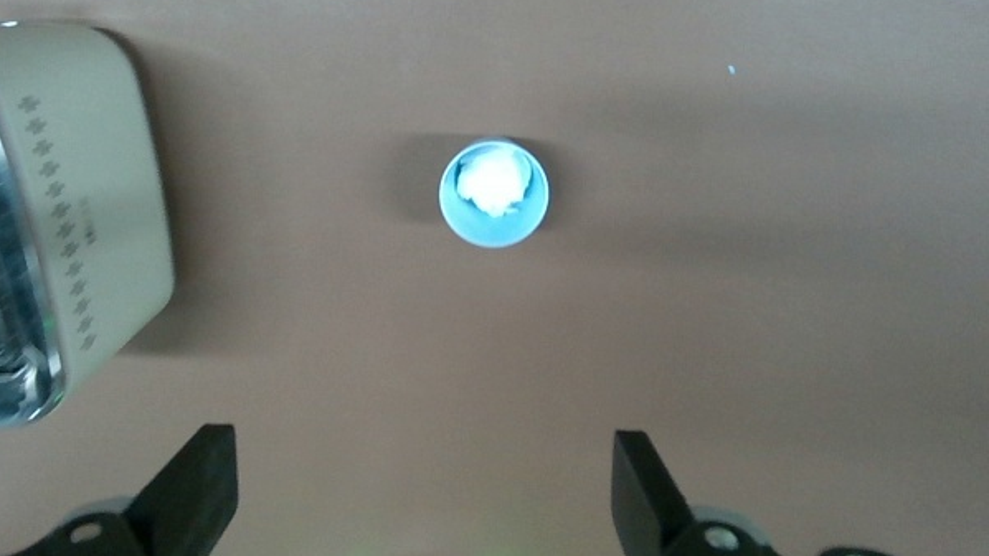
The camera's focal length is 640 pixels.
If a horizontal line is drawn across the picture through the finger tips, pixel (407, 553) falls below it.
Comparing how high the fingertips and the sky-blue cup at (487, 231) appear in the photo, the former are lower.
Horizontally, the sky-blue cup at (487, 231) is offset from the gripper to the right.
